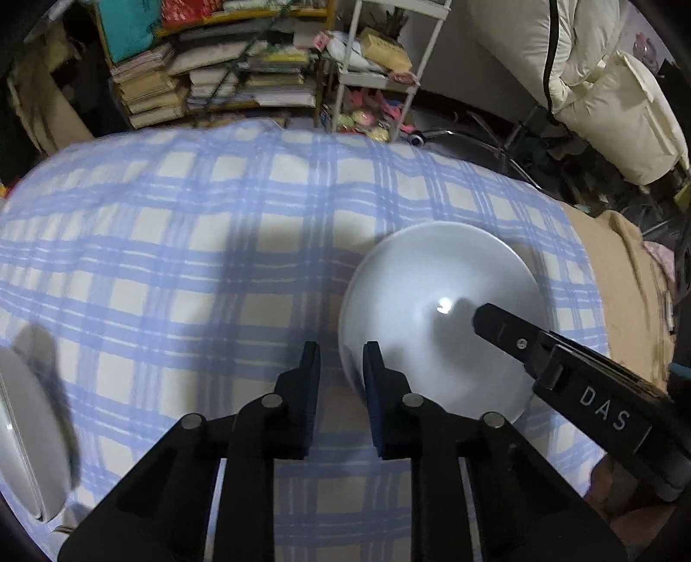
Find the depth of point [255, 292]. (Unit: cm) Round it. Roughly 15 cm
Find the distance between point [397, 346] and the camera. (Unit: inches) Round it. Roughly 6 in
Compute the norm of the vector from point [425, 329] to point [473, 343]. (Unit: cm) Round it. Roughly 3 cm
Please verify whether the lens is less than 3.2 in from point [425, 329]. Nope
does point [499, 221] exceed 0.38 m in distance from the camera Nope
